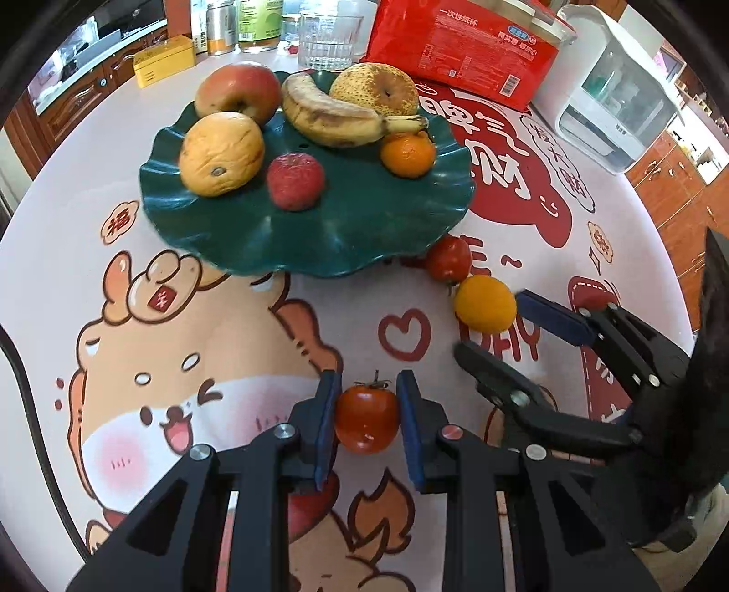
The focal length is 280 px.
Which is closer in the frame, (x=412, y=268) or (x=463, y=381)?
(x=463, y=381)

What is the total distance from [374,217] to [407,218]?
0.020 meters

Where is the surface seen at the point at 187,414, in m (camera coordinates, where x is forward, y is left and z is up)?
(0.110, 0.086, -0.052)

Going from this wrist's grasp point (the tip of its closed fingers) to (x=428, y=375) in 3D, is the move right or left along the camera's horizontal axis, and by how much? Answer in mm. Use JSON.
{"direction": "right", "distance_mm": 35}

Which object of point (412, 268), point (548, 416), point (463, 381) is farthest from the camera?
point (412, 268)

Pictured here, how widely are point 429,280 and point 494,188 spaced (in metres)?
0.130

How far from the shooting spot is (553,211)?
22.6 centimetres

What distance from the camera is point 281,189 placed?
0.444ft

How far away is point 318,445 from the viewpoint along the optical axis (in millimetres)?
73

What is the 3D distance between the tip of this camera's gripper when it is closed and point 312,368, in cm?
2.5

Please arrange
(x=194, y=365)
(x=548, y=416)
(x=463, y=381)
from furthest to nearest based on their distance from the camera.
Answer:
(x=463, y=381)
(x=194, y=365)
(x=548, y=416)

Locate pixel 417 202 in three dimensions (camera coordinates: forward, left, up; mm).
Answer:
(170, -35, 69)

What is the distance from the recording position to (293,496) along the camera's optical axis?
0.349 ft

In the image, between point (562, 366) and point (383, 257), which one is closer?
point (383, 257)

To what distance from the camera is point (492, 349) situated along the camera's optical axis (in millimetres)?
154

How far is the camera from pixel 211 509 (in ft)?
0.164

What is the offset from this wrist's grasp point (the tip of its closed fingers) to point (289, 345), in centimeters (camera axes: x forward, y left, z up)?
(0.3, 3.6, 1.7)

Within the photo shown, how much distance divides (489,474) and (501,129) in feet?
1.261

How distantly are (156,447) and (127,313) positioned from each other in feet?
0.256

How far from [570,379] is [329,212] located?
201 mm

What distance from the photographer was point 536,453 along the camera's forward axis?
0.061 metres

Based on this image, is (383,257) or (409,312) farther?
(409,312)

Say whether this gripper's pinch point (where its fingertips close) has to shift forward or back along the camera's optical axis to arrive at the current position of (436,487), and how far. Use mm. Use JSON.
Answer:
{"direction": "back", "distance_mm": 66}

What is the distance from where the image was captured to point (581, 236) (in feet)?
0.736

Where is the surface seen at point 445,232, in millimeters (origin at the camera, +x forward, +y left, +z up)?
(140, -44, 41)

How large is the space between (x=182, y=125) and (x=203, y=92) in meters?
0.039

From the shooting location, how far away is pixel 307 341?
13.6 cm
